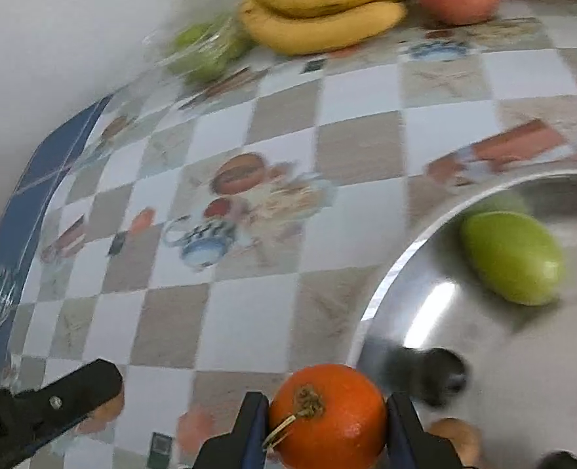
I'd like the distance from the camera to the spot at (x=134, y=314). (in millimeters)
297 mm or so.
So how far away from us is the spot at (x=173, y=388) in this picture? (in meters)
Estimated at 0.243 m.
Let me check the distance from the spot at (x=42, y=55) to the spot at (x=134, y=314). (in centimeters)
It comes to 55.7 cm.
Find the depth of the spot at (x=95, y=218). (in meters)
Approximately 0.403 m.
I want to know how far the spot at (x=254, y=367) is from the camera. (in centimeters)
I'd say 22.4 cm.
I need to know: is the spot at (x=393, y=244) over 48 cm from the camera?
no
